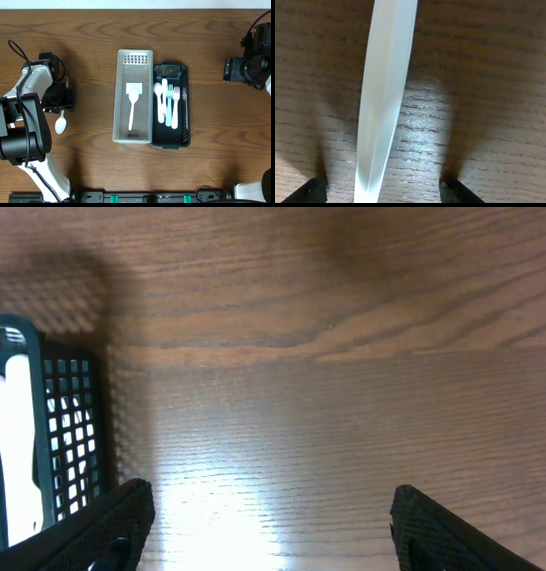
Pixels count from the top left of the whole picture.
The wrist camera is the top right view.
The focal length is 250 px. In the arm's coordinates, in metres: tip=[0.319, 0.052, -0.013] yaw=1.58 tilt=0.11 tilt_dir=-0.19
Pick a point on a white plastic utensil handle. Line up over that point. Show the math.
White plastic utensil handle: at (385, 81)
Spot straight below the gripper: (378, 191)
Offset right in the image ≈ 0.001 m
Offset up in the image ≈ 0.048 m
Image right, in the arm's axes = (cos(yaw), sin(yaw)) = (cos(1.58), sin(1.58)) = (-0.009, 1.000)
Image up, in the arm's axes = (-sin(yaw), cos(yaw)) = (-1.000, -0.009)
Move = offset right × image right + offset up × image up = 0.001 × (-0.009, 1.000) + 0.048 × (-1.000, -0.009) = (-0.048, 0.001) m
Goal = tip + move = (0.319, 0.052) + (-0.048, 0.001) = (0.271, 0.053) m
Length of the move = √((-0.048)² + 0.001²) = 0.048 m
Lined up already (within 0.02 m)? 0.048 ≥ 0.02, so no
